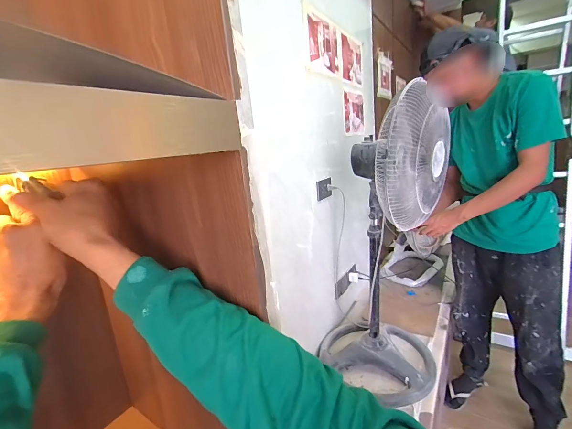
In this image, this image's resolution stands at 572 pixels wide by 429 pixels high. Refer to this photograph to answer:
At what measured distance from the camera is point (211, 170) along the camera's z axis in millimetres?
281

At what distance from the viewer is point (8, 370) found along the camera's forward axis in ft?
0.83

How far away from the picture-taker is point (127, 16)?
0.28m

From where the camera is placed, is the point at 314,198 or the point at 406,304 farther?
the point at 406,304

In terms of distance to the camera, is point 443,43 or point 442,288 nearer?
point 443,43

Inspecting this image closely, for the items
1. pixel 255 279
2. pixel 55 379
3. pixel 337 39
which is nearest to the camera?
pixel 255 279

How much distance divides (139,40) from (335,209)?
1.04m

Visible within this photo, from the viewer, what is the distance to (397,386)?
0.98 meters

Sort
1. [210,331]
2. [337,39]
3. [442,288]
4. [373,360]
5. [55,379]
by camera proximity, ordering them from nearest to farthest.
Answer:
1. [210,331]
2. [55,379]
3. [373,360]
4. [337,39]
5. [442,288]

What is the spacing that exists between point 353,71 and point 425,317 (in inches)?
47.34

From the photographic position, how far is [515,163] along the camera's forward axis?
1.07 meters

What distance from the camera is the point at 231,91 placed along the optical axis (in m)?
0.24

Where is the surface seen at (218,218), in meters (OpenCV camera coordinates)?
(-0.067, 0.004, 0.292)

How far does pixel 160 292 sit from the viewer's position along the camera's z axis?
27.2 cm

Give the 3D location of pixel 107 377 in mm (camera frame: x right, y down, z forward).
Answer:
(-294, 268, 485)

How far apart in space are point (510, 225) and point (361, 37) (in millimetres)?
1180

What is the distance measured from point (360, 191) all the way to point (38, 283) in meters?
1.36

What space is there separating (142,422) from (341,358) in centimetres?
75.3

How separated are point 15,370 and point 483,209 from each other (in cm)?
135.6

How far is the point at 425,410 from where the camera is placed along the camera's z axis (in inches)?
35.56

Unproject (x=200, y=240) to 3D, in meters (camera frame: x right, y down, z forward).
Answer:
(-0.090, 0.027, 0.313)

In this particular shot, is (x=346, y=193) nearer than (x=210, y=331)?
No

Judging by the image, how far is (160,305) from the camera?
0.27m
